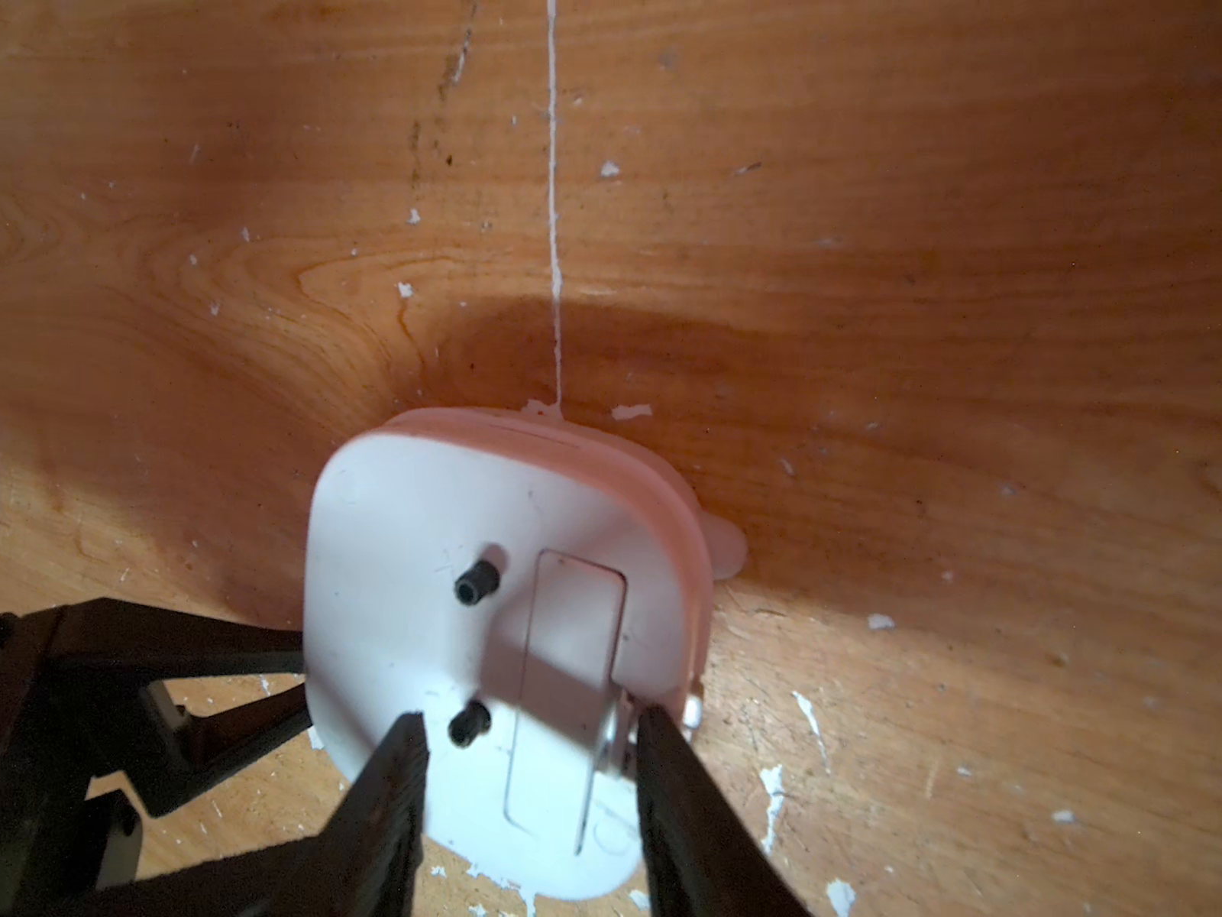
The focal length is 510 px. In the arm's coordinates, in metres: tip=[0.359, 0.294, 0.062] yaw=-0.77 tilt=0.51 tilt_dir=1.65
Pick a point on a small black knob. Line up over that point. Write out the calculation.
Small black knob: pixel (476, 584)
Going straight down, the gripper lands at: (551, 717)
Error right in the picture ≈ -0.014 m
Error up in the picture ≈ 0.025 m
Picture right, in the arm's axes = (cos(yaw), sin(yaw)) = (cos(-0.77), sin(-0.77)) = (0.718, -0.696)
Picture up, in the arm's axes = (-sin(yaw), cos(yaw)) = (0.696, 0.718)
Move = error right * picture right + error up * picture up = -0.014 * (0.718, -0.696) + 0.025 * (0.696, 0.718) = (0.007, 0.028) m
Target = tip + move = (0.359, 0.294) + (0.007, 0.028) = (0.366, 0.322) m
Distance to move = sqrt(0.007^2 + 0.028^2) = 0.029 m
Lined up to begin with (within 0.02 m)? 0.029 >= 0.02, so no
